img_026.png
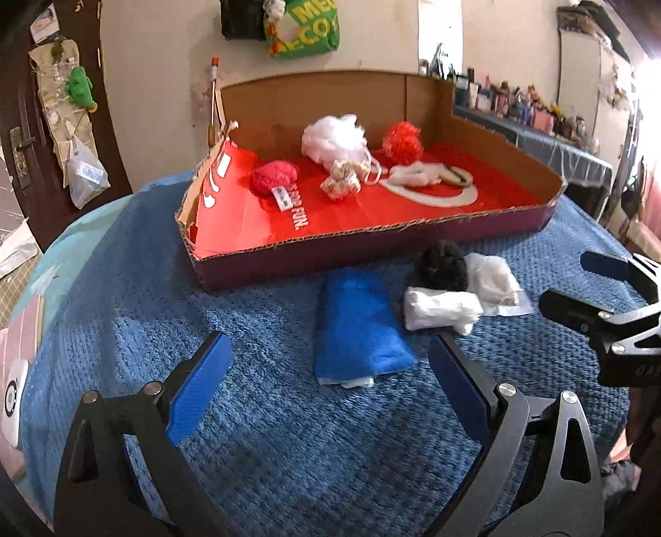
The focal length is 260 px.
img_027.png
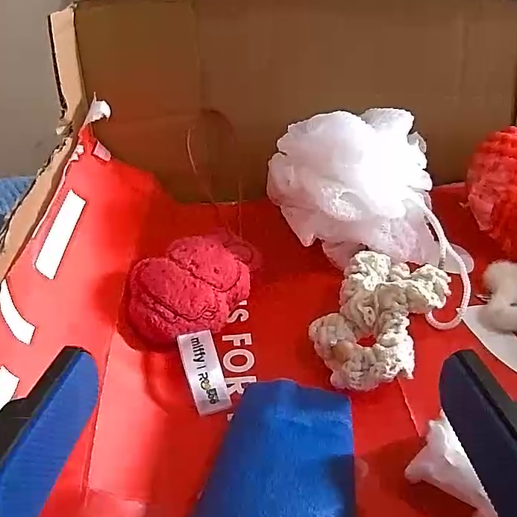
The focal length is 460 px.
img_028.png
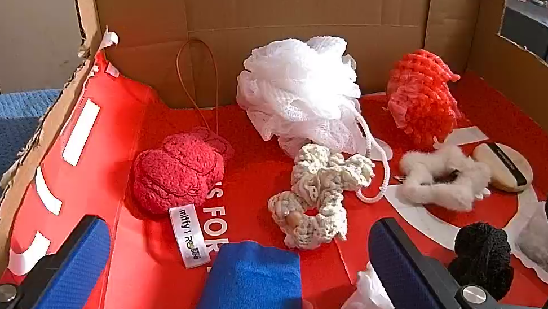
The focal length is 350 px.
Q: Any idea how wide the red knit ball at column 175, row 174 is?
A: About 5.5 centimeters
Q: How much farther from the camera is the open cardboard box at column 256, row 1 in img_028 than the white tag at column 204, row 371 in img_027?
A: 8.7 centimeters
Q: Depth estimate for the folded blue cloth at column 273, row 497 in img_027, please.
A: About 11.7 centimeters
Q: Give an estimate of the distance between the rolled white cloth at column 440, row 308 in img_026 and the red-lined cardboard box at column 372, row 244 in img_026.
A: About 6.1 centimeters
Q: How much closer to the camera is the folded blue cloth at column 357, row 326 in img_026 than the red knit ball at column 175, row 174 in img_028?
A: 4.3 centimeters
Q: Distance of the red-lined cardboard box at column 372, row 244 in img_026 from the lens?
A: About 16.7 centimeters
